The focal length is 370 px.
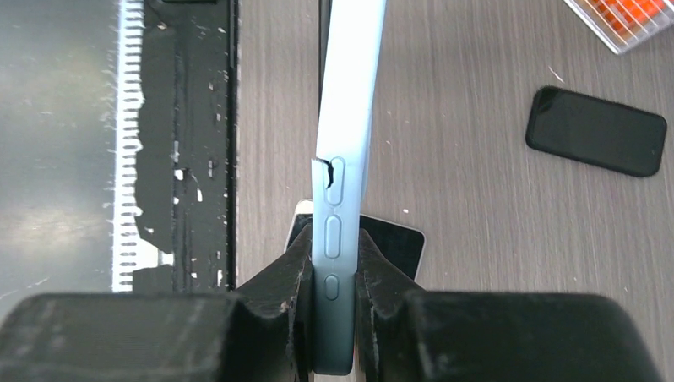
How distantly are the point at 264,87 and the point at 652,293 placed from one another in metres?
0.498

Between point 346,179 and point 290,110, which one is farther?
point 290,110

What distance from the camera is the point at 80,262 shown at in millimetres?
408

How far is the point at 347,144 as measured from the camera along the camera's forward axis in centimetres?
8.6

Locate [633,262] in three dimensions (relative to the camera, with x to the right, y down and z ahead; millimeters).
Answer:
(336, 81, 402)

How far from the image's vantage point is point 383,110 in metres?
0.423

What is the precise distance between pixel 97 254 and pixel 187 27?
0.920 feet

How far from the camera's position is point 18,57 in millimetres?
431

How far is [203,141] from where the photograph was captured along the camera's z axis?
0.422 m

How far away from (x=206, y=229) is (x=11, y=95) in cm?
27.8

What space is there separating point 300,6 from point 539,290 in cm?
42.9

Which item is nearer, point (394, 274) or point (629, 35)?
point (394, 274)

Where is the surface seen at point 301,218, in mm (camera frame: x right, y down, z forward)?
(-39, 30, 406)

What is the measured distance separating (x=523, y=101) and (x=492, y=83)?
0.041 m

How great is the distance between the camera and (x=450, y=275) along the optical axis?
404 mm

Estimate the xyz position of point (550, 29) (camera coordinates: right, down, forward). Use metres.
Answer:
(0.255, -0.194, 0.429)

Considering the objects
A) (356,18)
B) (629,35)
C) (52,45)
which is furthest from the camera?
(52,45)

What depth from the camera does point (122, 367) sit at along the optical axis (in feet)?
0.101

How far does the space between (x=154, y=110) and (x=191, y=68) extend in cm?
6.5

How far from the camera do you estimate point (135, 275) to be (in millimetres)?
406

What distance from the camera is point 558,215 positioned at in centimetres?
40.9

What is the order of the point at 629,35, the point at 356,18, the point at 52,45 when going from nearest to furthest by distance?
1. the point at 356,18
2. the point at 629,35
3. the point at 52,45
